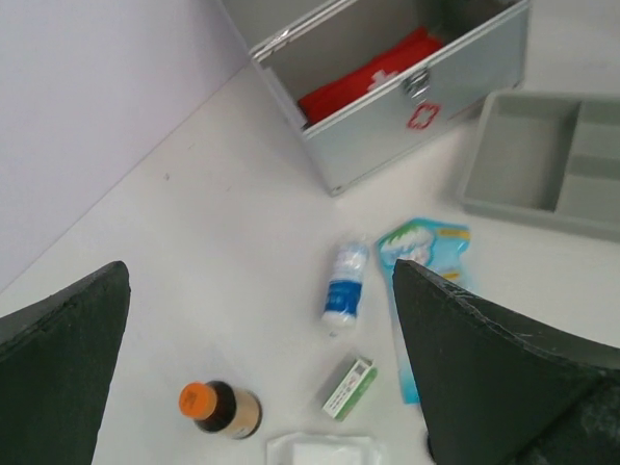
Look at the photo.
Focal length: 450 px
Can you tell me the distance from the gripper's fingers to the brown bottle located at (223, 407)? Roughly is fine. Spell it out. eleven inches
Is the blue label located at (345, 290) still farther away than 3 inches along the line the tool tip is pointing? yes
Distance of the orange cap located at (198, 397) from the gripper fingertips? Roughly is fine. Spell it out. ten inches
Is the gripper currently to the right of the blue label located at (345, 290), so that it must move left? no
